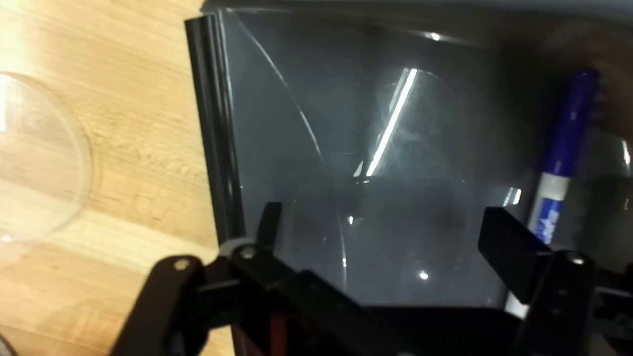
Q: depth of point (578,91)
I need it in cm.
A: roughly 16.4 centimeters
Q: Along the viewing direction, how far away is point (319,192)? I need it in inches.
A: roughly 6.9 inches
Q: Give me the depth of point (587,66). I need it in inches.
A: roughly 6.5 inches
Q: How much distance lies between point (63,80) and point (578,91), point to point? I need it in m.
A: roughly 0.232 meters
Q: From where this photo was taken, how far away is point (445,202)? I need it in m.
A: roughly 0.180 meters
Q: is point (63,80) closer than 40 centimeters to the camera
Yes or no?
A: yes
